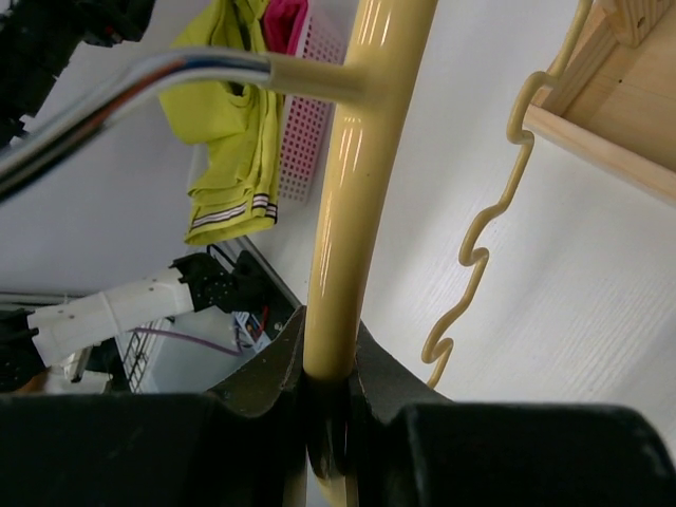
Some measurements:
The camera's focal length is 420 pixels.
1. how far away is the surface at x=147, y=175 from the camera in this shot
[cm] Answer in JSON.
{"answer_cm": 81.0}
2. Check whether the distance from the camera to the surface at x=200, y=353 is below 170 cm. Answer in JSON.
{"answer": true}
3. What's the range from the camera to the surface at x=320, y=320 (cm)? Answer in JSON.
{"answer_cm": 8.7}
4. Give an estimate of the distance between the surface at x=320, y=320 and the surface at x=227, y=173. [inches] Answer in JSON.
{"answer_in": 22.0}
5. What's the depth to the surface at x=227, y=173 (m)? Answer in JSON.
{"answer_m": 0.605}
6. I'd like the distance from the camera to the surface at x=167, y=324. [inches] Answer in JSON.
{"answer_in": 38.5}
